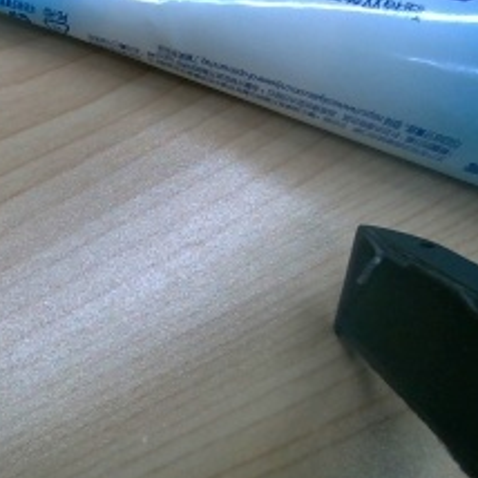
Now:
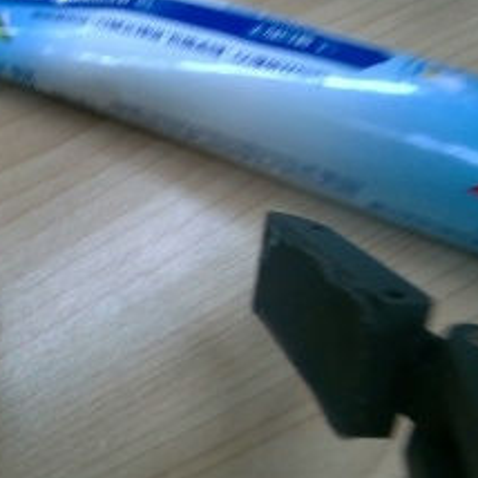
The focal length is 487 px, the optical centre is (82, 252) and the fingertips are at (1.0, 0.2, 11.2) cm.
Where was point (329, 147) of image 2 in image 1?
[421, 97]
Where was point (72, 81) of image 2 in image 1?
[113, 24]
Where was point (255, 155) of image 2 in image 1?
[325, 109]
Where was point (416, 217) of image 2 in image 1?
out of view
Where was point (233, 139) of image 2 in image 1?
[300, 90]
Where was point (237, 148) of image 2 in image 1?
[304, 101]
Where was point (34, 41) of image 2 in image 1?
out of view
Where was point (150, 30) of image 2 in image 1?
out of view
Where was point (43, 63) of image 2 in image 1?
[79, 3]
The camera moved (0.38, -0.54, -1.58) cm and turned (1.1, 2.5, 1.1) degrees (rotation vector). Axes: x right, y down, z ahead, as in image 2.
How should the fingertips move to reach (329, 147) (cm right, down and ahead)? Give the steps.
Same point in image 1: (421, 97)
Lens distortion: small
Without the rotation = (421, 97) rotated by (-1.1, -2.5, -1.1) degrees = (386, 105)
Shift in x = 386 − 329 = 57 px
Pixels from centre = 386 − 82 = 304 px
Depth = (focal length × move right − pixels from centre × move ahead) / shift = (487 × 0.38 − 304 × (-1.58)) / 57 = (185.06 − (-480.32)) / 57 = 665.38 / 57 = 11.7 cm
Right of the camera = (x − centre x) × depth / focal length = (329 − 82) × 11.7 / 487 = 5.9 cm
Down from the camera = (y − centre y) × depth / focal length = (147 − 252) × 11.7 / 487 = -2.5 cm
Offset = (right, down, depth) − fingertips = (5.9, -2.5, 11.7) − (1.0, 0.2, 11.2) = (4.9, -2.7, 0.5) cm
Between the fingers? no
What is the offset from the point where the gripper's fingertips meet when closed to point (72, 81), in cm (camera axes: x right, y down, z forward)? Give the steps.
Same point in image 1: (113, 24)
Lens distortion: small
Without the rotation = (113, 24) rotated by (-1.1, -2.5, -1.1) degrees = (87, 35)
Shift in y = 35 − 81 = -46 px
Pixels from centre = 35 − 252 = -217 px
Depth = (focal length × move down − pixels from centre × move ahead) / shift = (487 × (-0.54) − (-217) × (-1.58)) / (-46) = (-262.98 − 342.86) / (-46) = -605.84 / (-46) = 13.2 cm
Right of the camera = (x − centre x) × depth / focal length = (72 − 82) × 13.2 / 487 = -0.3 cm
Down from the camera = (y − centre y) × depth / focal length = (81 − 252) × 13.2 / 487 = -4.6 cm
Offset = (right, down, depth) − fingertips = (-0.3, -4.6, 13.2) − (1.0, 0.2, 11.2) = (-1.3, -4.8, 2.0) cm
Between the fingers? no
